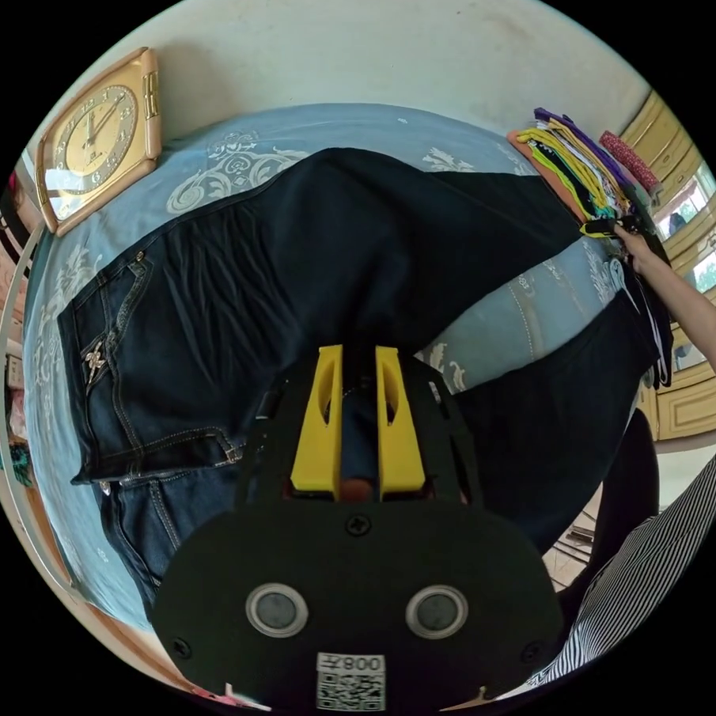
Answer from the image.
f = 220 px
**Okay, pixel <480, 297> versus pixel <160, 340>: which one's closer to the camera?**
Pixel <160, 340>.

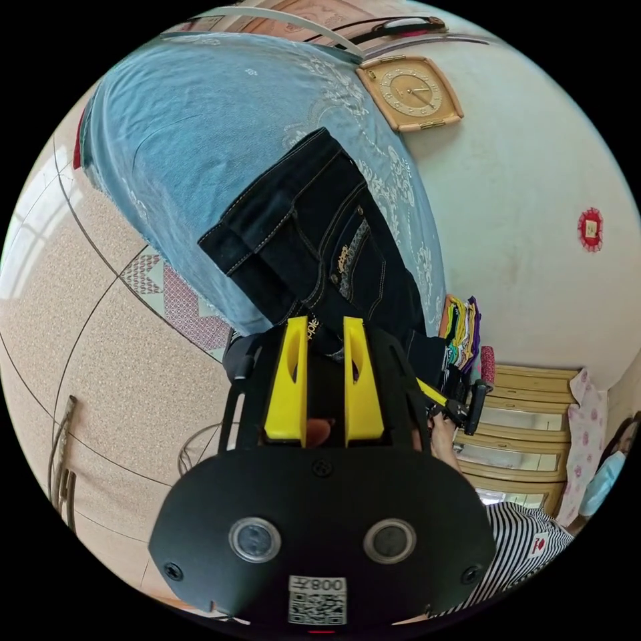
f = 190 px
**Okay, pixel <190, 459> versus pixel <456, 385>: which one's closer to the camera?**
Pixel <190, 459>.

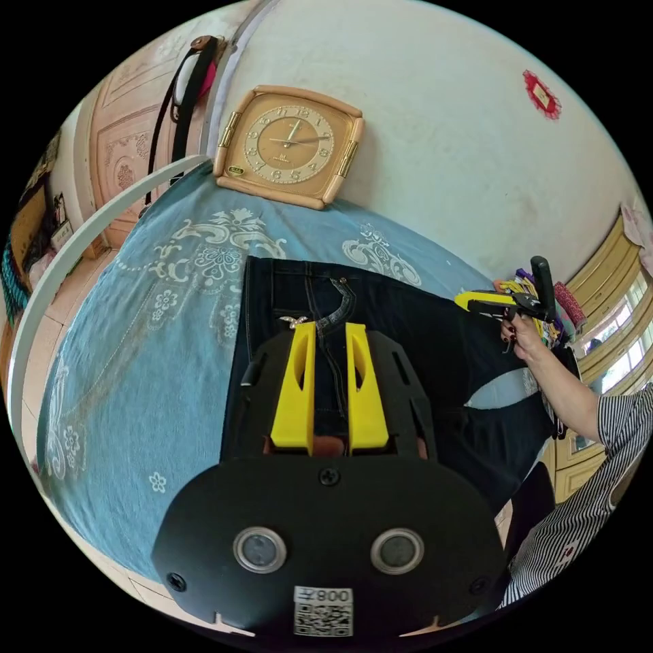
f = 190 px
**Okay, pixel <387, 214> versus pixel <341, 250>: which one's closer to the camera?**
Pixel <341, 250>.

